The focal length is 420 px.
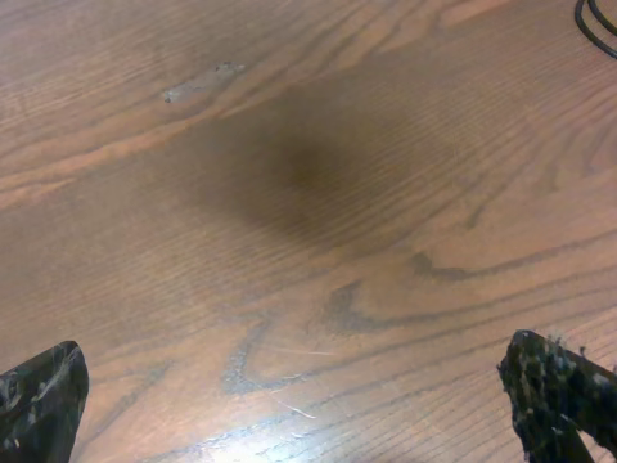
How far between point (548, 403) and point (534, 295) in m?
0.28

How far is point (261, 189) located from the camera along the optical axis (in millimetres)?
354

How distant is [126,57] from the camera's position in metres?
0.39

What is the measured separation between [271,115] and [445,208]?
170 millimetres

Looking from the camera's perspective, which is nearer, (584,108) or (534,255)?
(534,255)

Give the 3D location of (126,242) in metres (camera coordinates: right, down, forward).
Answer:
(-0.154, 0.009, 0.343)

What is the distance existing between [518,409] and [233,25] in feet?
1.34

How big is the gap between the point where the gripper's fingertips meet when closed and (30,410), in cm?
5.0

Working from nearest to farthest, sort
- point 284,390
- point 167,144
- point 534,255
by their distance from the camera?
point 284,390, point 534,255, point 167,144

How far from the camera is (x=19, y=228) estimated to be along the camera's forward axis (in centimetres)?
34.7

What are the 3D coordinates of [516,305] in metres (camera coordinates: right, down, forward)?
(0.158, 0.056, 0.327)

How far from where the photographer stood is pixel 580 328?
1.057 ft

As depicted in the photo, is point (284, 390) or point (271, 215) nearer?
point (284, 390)

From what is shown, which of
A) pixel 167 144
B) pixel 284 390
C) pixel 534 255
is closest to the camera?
pixel 284 390

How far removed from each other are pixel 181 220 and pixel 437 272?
8.37 inches

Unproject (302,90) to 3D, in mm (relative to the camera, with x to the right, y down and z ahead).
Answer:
(-6, -128, 379)

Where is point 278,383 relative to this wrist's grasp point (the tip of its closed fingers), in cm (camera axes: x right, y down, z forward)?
(-1.7, 8.0, 21.8)

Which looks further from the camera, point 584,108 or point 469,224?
point 584,108

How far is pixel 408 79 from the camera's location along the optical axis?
1.247 ft

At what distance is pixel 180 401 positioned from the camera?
12.18 inches

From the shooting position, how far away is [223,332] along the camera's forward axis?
32.3 cm

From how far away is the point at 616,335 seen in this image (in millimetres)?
321

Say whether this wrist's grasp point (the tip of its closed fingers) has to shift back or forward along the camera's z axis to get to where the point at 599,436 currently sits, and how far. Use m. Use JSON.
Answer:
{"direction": "back", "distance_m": 0.025}

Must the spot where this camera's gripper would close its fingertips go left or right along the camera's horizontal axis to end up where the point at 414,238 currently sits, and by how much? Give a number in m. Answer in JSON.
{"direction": "right", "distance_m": 0.091}

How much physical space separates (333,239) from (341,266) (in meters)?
0.02

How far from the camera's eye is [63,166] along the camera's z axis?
362 mm

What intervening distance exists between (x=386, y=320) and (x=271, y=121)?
0.20 meters
